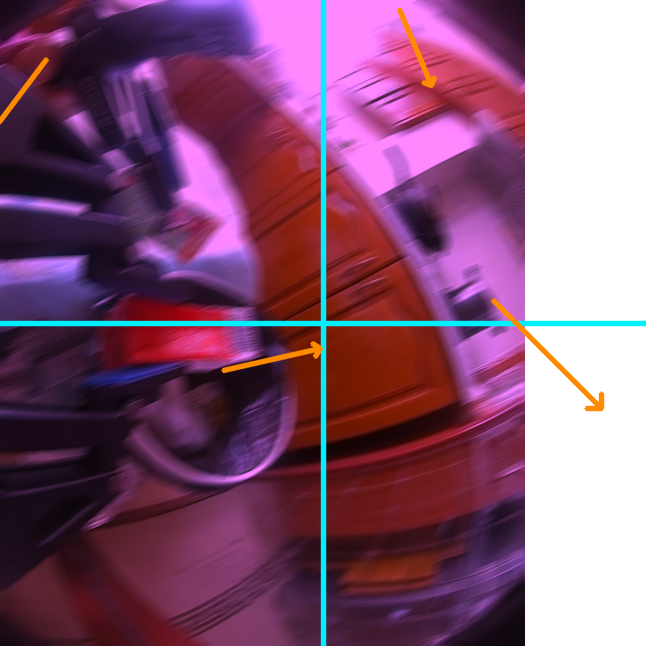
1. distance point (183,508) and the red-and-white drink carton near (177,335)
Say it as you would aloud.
sixty-one centimetres
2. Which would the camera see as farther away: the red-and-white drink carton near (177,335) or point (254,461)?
point (254,461)
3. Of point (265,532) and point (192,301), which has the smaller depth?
point (192,301)
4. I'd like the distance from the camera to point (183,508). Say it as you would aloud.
fifty centimetres
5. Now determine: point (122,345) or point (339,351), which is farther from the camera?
point (339,351)
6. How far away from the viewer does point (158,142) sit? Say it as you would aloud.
fourteen centimetres
